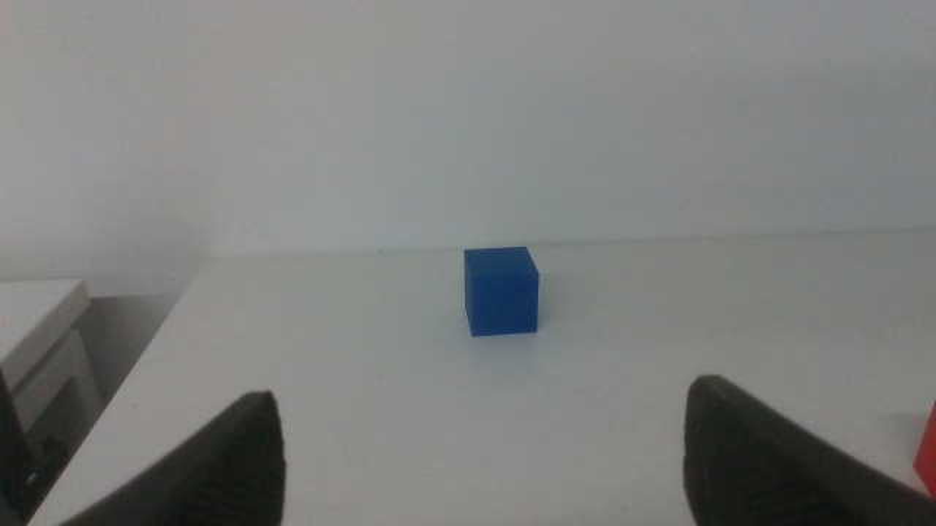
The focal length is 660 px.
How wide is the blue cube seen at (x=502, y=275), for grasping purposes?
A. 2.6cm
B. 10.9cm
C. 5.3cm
C.
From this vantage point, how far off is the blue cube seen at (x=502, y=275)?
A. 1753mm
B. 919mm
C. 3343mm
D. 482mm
D.
